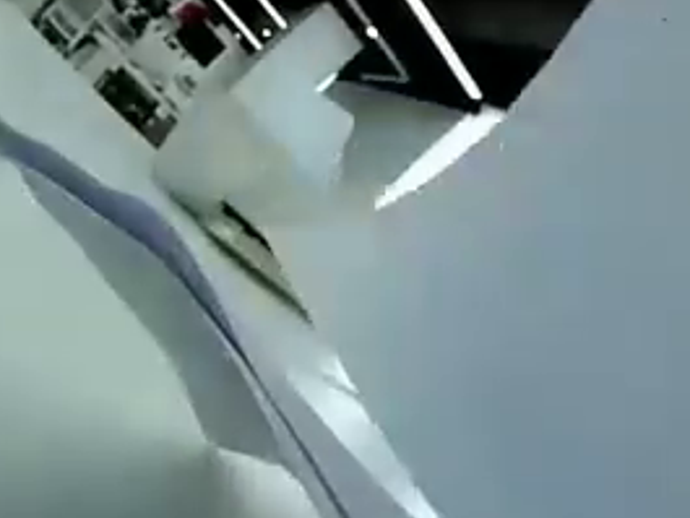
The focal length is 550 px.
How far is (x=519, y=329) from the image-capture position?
185mm

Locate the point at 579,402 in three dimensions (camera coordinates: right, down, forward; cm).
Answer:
(7.6, 4.7, 16.5)

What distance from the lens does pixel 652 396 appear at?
150mm

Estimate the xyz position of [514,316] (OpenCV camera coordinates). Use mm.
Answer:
(60, 20, 188)

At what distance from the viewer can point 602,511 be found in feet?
0.494

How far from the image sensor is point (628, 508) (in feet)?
0.477

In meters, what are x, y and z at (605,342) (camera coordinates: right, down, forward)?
(0.085, 0.027, 0.164)

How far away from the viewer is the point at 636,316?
159 mm

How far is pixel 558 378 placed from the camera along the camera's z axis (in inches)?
6.77

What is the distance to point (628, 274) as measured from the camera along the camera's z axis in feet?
0.536

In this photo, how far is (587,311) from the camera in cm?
17.1

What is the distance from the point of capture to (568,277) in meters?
0.178
